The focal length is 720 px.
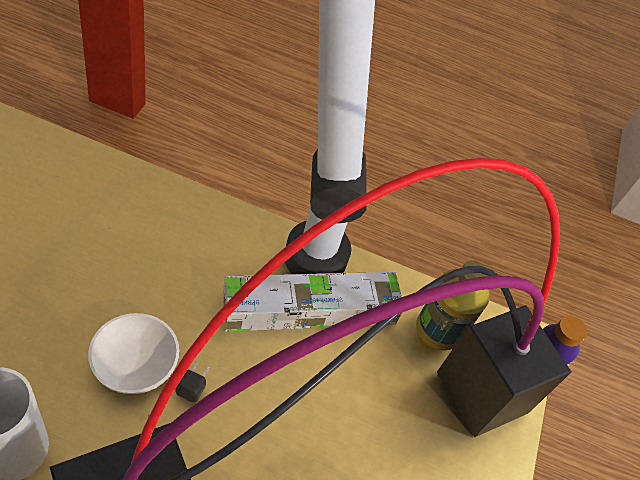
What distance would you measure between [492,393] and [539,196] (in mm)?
1596

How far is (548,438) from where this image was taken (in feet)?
5.722

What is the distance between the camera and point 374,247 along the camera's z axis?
1987mm

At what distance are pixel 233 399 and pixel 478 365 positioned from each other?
257 millimetres

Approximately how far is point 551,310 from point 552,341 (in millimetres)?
1262

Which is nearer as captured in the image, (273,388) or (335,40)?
(335,40)

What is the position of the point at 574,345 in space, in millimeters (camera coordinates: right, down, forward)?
(268, 111, 760)

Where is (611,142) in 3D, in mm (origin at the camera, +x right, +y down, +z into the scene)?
(977, -327, 2423)

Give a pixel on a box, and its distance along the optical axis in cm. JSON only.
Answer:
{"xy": [308, 299], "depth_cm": 80.1}

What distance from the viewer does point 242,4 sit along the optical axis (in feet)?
8.204

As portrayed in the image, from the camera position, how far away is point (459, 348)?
761mm

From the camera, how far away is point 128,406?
73.5 cm

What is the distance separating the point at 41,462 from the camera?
68.6cm

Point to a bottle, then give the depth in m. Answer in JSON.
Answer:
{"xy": [452, 314], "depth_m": 0.779}

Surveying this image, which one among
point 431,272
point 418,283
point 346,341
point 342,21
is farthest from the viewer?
point 431,272

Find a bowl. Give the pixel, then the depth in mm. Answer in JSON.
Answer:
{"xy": [133, 353], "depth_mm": 765}

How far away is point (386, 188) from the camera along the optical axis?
18.65 inches

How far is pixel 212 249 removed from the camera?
2.836ft

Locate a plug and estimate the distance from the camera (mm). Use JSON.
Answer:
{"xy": [191, 385], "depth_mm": 734}

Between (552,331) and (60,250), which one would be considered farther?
(60,250)

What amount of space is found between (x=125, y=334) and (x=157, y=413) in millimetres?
283
